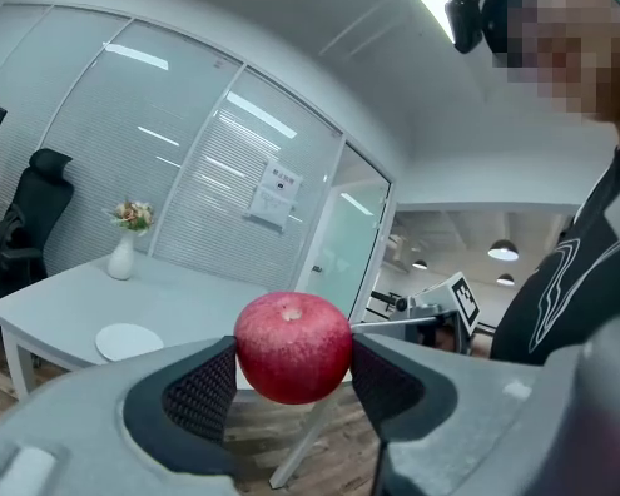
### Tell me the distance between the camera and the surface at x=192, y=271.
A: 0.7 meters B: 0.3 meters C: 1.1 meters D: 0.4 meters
C: 1.1 meters

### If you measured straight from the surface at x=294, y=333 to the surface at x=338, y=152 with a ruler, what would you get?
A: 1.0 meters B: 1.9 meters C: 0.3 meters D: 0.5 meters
B: 1.9 meters

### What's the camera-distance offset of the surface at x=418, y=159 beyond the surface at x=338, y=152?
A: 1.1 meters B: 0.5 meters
B: 0.5 meters

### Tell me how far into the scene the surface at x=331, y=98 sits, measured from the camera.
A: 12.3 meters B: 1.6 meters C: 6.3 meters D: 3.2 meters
B: 1.6 meters

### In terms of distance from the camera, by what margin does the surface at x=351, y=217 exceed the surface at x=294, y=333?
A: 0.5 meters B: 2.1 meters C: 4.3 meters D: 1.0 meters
B: 2.1 meters

